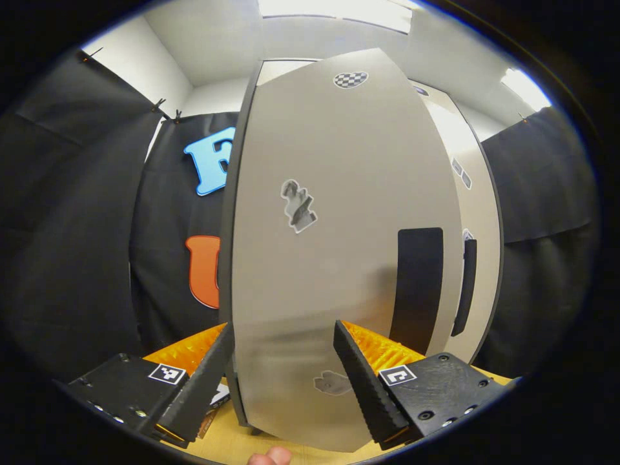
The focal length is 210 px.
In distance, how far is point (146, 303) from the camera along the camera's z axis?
23.07 inches

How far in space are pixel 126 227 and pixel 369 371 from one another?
881mm

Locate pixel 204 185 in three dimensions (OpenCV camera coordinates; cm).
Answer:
(-42.7, -22.1, 74.5)

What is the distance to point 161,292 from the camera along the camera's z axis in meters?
0.604

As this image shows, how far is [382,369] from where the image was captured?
0.079 m

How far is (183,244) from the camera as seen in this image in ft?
2.196

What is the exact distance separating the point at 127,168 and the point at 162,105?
489mm

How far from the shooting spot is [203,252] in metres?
0.666

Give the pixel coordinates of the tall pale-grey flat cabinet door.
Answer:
(332, 258)

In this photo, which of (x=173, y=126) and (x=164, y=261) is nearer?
(x=164, y=261)

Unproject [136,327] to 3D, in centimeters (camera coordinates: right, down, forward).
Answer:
(-68.7, 43.7, 52.2)

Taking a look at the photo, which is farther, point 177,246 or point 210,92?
point 210,92

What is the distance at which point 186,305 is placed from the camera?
62.2cm

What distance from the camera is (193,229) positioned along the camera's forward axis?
0.695 metres

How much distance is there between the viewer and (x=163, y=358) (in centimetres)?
6.9

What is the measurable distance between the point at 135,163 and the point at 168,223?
34.9 cm

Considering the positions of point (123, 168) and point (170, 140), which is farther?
point (170, 140)

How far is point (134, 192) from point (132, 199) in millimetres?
35
